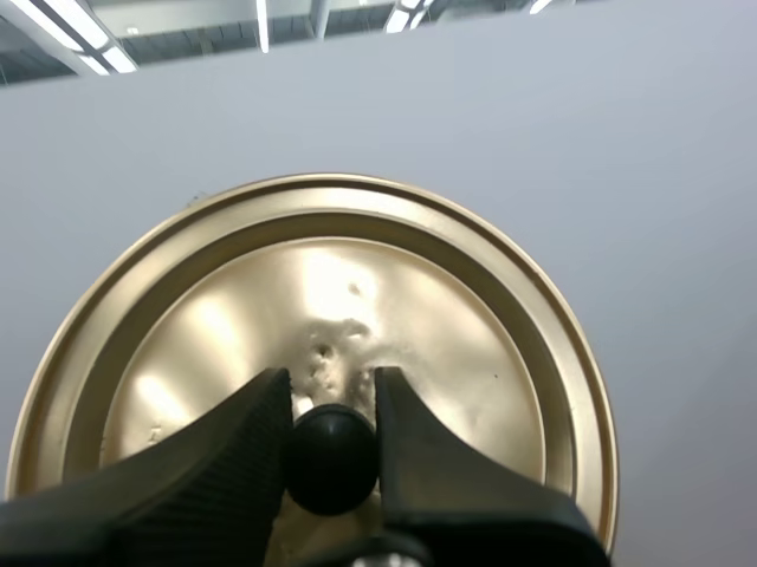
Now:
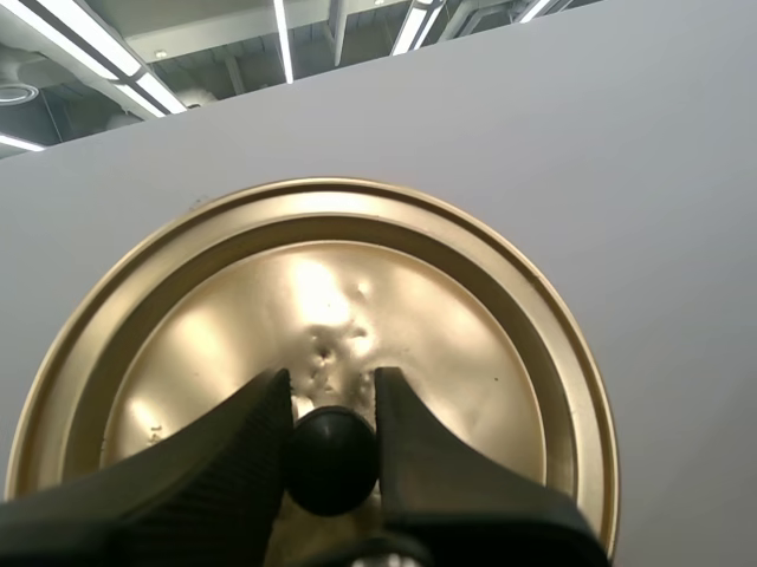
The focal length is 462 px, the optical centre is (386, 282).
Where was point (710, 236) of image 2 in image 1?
[677, 248]
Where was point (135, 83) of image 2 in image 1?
[101, 56]
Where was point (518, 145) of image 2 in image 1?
[497, 140]
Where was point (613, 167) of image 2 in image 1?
[589, 170]
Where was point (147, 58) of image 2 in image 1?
[116, 32]
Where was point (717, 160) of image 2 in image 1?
[688, 172]
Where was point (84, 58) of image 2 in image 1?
[46, 24]
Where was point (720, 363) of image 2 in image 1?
[679, 374]
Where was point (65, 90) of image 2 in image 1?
[24, 57]
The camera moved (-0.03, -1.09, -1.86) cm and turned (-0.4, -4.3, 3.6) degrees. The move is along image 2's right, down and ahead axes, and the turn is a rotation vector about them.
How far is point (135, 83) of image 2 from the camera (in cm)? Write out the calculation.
Same point in image 1: (101, 56)
Lens distortion: small
Corrected for the turn = (101, 56) rotated by (0.4, 4.3, -3.6) degrees = (133, 78)
Shift in y = 78 - 83 = -5 px, too small to triangulate
Depth by eye ≈ 245.9 cm
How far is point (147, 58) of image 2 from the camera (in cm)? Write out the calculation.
Same point in image 1: (116, 32)
Lens distortion: small
Corrected for the turn = (116, 32) rotated by (0.4, 4.3, -3.6) degrees = (145, 54)
Shift in y = 54 - 58 = -4 px, too small to triangulate
Depth by eye ≈ 267.4 cm
